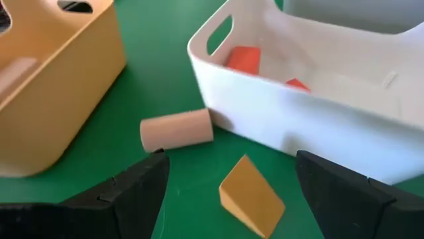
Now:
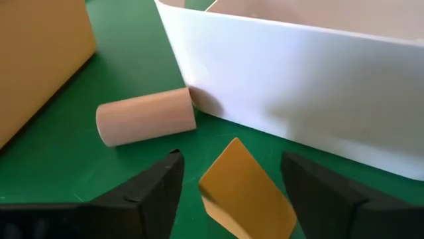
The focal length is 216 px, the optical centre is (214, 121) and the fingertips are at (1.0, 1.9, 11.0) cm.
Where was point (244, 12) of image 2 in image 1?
[254, 38]
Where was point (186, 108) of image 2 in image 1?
[207, 126]
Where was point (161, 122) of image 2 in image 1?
[188, 136]
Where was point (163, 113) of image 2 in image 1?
[190, 129]
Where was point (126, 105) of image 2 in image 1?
[162, 123]
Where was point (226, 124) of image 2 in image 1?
[235, 138]
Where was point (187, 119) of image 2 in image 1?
[207, 134]
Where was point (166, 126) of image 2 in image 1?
[191, 139]
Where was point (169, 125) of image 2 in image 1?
[194, 138]
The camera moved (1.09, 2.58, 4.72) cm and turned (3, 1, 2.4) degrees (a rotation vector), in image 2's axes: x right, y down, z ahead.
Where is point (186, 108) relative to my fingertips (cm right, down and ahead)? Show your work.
Same point in image 1: (207, 126)
Lens distortion: small
Without the rotation = (207, 126) rotated by (-3, -1, -2.4) degrees = (204, 138)
Shift in y = 138 - 108 = 30 px
Pixels from centre = 138 - 121 = 17 px
Depth = (focal length * move down - pixels from centre * move ahead) / shift = (216 * 2.58 - 17 * 4.72) / 30 = (557.28 - 80.24) / 30 = 477.04 / 30 = 15.9 cm
Right of the camera = (x - centre x) * depth / focal length = (186 - 214) * 15.9 / 216 = -2.1 cm
Down from the camera = (y - centre y) * depth / focal length = (108 - 121) * 15.9 / 216 = -1.0 cm
From the fingertips = (right, down, depth) - fingertips = (-2.1, -1.0, 15.9) - (1.0, 1.9, 11.0) = (-3.1, -2.9, 4.9) cm
If I closed now, would that point be between the fingertips? no
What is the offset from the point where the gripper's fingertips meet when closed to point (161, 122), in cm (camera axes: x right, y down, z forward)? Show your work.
Same point in image 1: (188, 136)
Lens distortion: small
Without the rotation = (188, 136) rotated by (-3, -1, -2.4) degrees = (185, 149)
Shift in y = 149 - 122 = 27 px
Pixels from centre = 149 - 121 = 28 px
Depth = (focal length * move down - pixels from centre * move ahead) / shift = (216 * 2.58 - 28 * 4.72) / 27 = (557.28 - 132.16) / 27 = 425.12 / 27 = 15.7 cm
Right of the camera = (x - centre x) * depth / focal length = (161 - 214) * 15.7 / 216 = -3.9 cm
Down from the camera = (y - centre y) * depth / focal length = (122 - 121) * 15.7 / 216 = 0.1 cm
From the fingertips = (right, down, depth) - fingertips = (-3.9, 0.1, 15.7) - (1.0, 1.9, 11.0) = (-4.9, -1.8, 4.7) cm
If I closed now, would that point be between the fingertips? no
